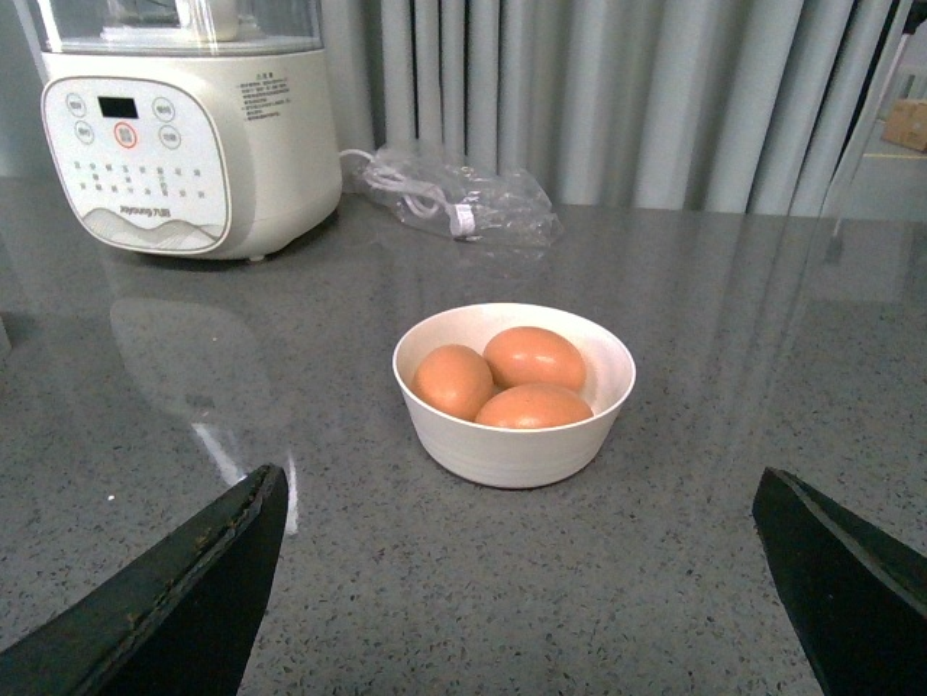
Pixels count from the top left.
What distance along the pointing axis separates the jaws from the white bowl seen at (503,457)?
a) 38 mm
b) 120 mm
c) 68 mm
b)
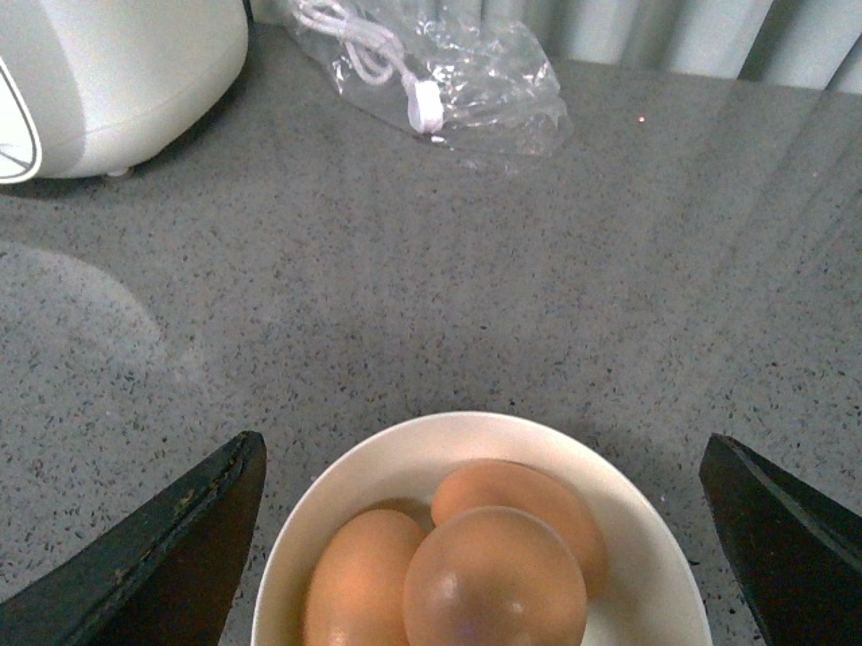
What distance along the pointing axis separates the jaws from the white bowl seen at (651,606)? (in mm)
16 mm
